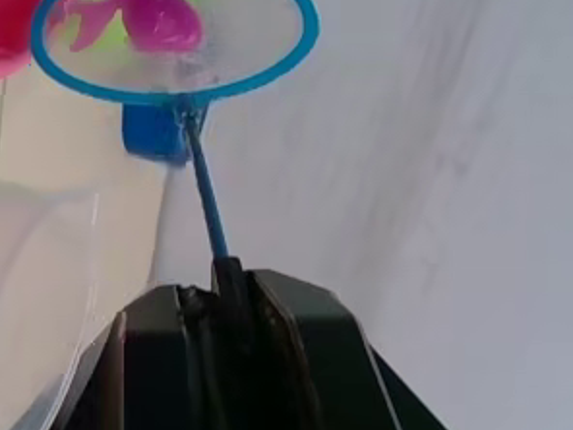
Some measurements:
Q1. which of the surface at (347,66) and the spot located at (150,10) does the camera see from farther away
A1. surface at (347,66)

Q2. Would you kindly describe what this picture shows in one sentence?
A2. A dark gripper holds the thin handle of a small blue-rimmed net over a pale surface, with bright pink, red and green objects near the top left.

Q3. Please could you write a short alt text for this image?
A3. A gripper holding a small blue net near colorful plastic-looking objects.

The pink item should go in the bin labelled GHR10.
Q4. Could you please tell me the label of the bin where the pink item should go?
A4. GHR10

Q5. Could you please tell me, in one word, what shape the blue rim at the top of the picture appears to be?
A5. Oval

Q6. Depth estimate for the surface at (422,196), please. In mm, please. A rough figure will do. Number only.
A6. 720

